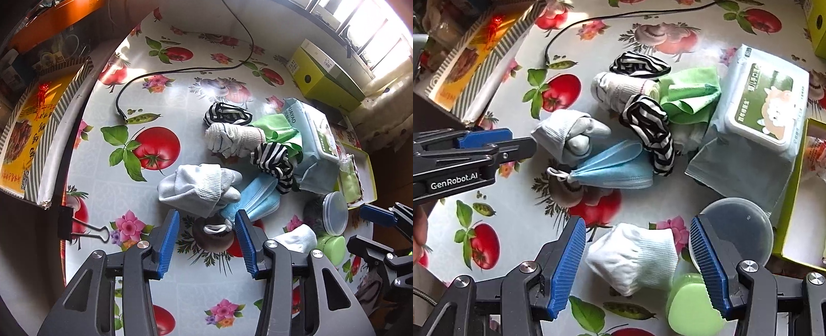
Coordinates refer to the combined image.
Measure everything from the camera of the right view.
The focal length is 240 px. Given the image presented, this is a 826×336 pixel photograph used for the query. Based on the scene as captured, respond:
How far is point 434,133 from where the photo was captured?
177mm

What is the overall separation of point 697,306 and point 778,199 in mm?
119

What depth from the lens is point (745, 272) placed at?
0.236 feet

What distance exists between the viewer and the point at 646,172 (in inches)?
9.50

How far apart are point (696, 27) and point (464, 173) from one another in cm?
35.6

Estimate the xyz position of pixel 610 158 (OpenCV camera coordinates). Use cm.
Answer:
(-0.9, -1.0, 24.6)

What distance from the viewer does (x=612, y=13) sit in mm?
362

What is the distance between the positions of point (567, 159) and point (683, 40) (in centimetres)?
23.6

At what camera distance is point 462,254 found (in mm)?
299

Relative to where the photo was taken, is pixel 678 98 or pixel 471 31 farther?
pixel 471 31

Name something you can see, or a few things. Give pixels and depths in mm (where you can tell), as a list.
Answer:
- wipes pack (760, 113): 178 mm
- green soap case (691, 310): 155 mm
- folded white sock (633, 255): 203 mm
- clear lidded tub (737, 224)

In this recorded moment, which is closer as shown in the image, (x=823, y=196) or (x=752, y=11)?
(x=823, y=196)

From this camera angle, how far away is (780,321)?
6.69 inches

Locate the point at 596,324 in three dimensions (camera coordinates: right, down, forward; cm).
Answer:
(-2.9, 17.6, 22.4)

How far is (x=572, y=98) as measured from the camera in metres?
0.32

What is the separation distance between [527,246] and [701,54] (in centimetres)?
34.6

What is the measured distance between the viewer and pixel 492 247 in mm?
288

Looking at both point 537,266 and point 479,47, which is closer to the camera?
point 537,266
